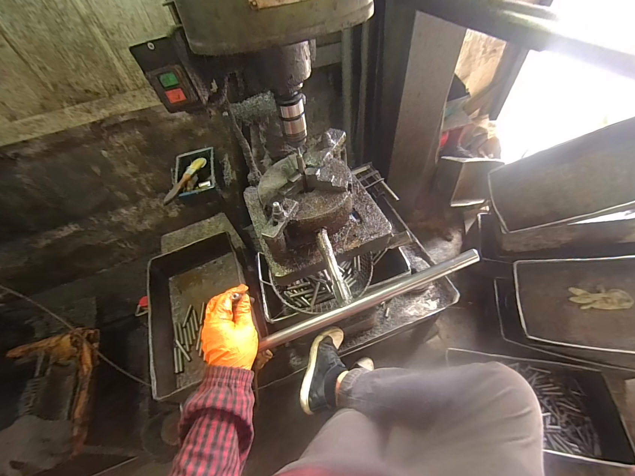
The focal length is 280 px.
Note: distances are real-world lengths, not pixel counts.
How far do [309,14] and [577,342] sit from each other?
1.53m

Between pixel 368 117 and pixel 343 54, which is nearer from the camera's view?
pixel 343 54

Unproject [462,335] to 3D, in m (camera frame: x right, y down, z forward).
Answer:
(0.732, 0.492, 1.399)

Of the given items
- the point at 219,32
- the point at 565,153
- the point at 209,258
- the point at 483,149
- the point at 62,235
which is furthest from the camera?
the point at 483,149

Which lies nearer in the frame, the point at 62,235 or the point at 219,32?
the point at 219,32

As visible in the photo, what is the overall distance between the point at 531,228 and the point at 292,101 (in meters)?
1.43

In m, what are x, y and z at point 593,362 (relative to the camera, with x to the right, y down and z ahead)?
(1.107, 0.501, 1.112)

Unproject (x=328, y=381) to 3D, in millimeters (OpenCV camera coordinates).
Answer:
(29, 395, 760)

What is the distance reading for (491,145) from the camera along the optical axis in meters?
2.05

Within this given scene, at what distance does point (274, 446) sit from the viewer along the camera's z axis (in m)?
1.30

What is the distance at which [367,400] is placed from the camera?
0.67 meters

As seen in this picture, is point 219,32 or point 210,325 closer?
point 219,32

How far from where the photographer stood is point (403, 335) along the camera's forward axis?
1.35 metres

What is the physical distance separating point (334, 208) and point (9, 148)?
4.774 ft

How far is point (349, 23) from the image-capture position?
30.4cm

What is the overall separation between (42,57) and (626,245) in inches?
93.56

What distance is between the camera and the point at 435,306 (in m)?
1.03

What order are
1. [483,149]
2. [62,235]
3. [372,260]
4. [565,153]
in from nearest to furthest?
[372,260] < [565,153] < [62,235] < [483,149]

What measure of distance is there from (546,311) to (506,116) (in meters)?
1.39

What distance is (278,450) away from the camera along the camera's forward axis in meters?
1.30

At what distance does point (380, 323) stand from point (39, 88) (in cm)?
150.9

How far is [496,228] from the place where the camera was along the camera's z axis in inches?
56.86

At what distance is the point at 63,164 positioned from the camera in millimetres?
1265
